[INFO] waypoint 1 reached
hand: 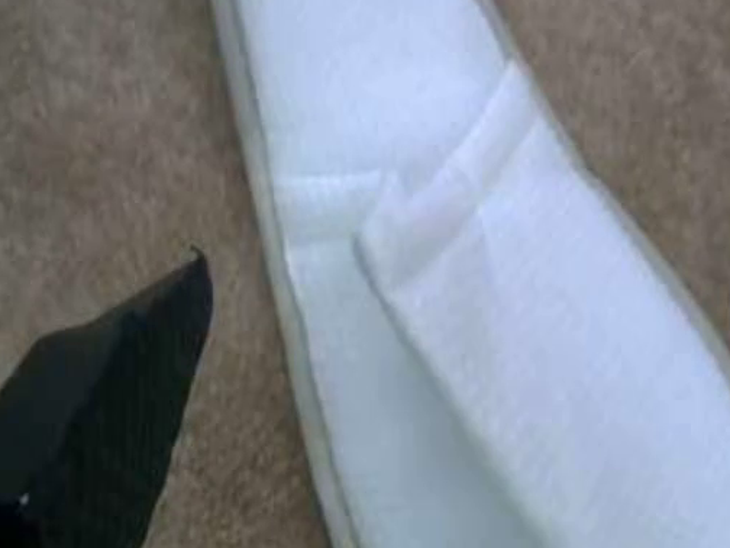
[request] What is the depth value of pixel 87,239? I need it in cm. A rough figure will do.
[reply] 21
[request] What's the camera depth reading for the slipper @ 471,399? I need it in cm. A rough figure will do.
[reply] 16
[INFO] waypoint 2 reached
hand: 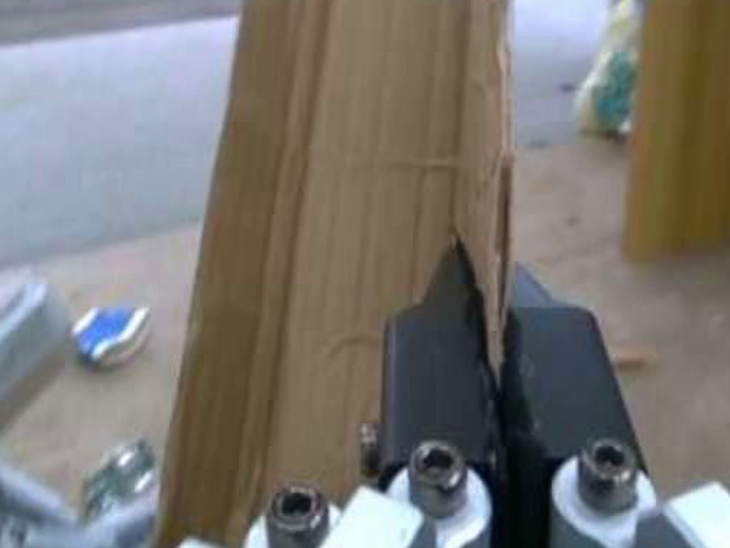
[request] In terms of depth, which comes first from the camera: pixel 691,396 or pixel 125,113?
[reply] pixel 691,396
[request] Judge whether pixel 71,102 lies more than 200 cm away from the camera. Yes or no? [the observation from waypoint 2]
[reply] Yes.
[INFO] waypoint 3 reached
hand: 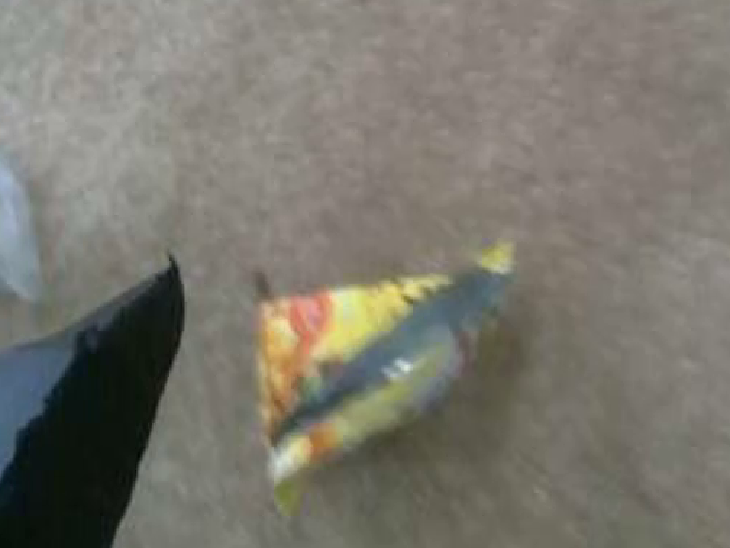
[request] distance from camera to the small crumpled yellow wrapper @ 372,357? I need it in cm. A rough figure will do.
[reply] 22
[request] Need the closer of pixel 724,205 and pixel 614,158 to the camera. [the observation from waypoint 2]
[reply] pixel 724,205
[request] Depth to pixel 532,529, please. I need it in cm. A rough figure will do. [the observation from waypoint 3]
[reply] 23
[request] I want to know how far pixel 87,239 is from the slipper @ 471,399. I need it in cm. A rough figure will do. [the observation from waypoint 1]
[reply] 12
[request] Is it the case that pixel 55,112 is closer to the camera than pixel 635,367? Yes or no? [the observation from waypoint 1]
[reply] No.
